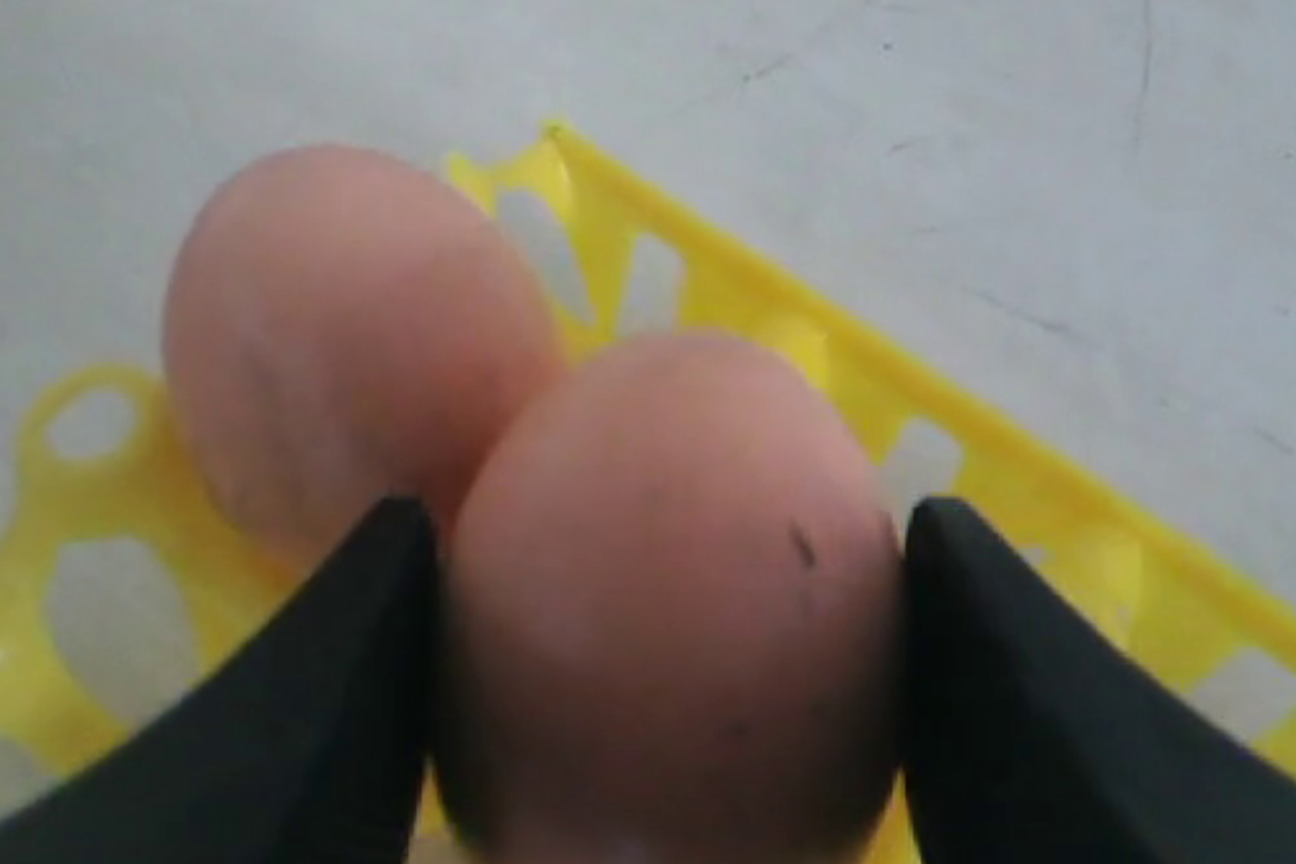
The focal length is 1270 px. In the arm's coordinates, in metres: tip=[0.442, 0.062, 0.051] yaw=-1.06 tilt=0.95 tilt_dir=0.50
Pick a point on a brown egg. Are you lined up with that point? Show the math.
Brown egg: pixel (666, 658)
Where the gripper would land, going straight down: (673, 592)
Gap right in the picture ≈ -0.002 m
Gap up in the picture ≈ -0.013 m
Picture right, in the arm's axes = (cos(yaw), sin(yaw)) = (cos(-1.06), sin(-1.06)) = (0.489, -0.872)
Picture up, in the arm's axes = (-sin(yaw), cos(yaw)) = (0.872, 0.489)
Move = gap right · picture right + gap up · picture up = -0.002 · (0.489, -0.872) + (-0.013) · (0.872, 0.489) = (-0.012, -0.005) m
Target = tip + move = (0.442, 0.062) + (-0.012, -0.005) = (0.430, 0.057) m
Distance to move = √((-0.012)² + (-0.005)²) = 0.013 m
Lined up (within 0.02 m)? 0.013 < 0.02, so yes
